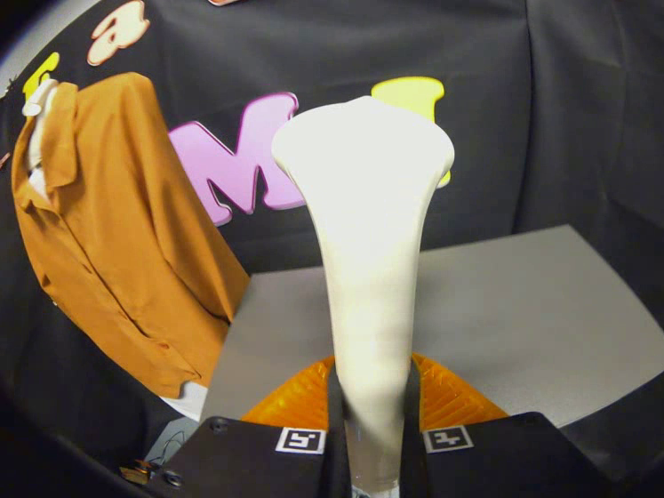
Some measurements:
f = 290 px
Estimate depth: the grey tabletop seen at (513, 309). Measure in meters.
0.262 m

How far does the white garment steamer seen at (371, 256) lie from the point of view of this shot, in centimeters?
10.8 cm

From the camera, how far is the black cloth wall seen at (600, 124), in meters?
0.385 m

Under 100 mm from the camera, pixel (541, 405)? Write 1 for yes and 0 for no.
0

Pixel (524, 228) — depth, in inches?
28.7 in

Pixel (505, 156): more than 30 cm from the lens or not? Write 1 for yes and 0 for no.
1

